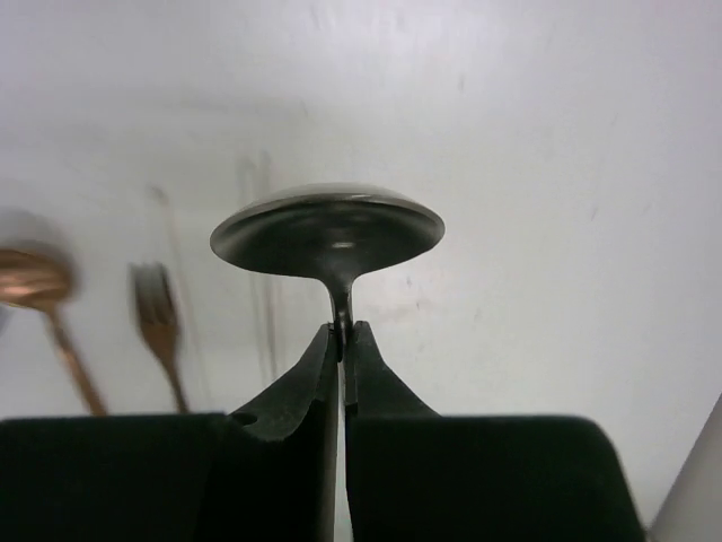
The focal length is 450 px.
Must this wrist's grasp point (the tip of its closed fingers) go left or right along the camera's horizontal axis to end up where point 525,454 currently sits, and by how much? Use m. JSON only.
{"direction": "right", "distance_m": 0.017}

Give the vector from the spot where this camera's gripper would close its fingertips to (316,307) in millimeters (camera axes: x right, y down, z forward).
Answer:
(-25, 2, 141)

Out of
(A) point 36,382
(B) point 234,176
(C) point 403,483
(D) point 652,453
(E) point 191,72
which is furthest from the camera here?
(D) point 652,453

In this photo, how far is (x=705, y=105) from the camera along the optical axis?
278mm

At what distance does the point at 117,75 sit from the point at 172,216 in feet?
0.246

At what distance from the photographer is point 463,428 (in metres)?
0.033

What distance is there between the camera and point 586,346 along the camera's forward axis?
34.2 cm

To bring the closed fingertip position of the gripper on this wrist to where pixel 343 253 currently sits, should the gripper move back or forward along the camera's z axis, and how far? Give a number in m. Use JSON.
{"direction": "back", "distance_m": 0.030}

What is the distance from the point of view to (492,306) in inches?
12.30

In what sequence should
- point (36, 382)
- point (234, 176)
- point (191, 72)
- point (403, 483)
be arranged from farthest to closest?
point (36, 382), point (234, 176), point (191, 72), point (403, 483)

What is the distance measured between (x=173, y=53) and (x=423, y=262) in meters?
0.182

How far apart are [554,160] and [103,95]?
25.7 cm

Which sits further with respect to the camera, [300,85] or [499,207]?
[499,207]

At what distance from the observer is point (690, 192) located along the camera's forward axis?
30.2 cm

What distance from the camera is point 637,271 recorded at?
0.321 m

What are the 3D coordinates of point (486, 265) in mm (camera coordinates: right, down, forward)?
(83, -6, 298)

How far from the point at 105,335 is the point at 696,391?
46.6 centimetres

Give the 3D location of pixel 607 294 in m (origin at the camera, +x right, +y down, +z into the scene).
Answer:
(0.179, 0.015, 0.325)

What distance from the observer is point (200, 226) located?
0.256 metres

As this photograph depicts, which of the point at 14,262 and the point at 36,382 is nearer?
the point at 14,262

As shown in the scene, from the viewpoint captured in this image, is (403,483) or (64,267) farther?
(64,267)

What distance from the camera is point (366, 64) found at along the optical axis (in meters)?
0.236

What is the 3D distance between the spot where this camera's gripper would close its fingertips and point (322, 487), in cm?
9.0

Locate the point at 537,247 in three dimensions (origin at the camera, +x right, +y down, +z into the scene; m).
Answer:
(0.117, -0.018, 0.299)

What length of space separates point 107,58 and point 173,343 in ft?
0.535

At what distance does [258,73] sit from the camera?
0.753 ft

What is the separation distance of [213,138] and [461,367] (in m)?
0.228
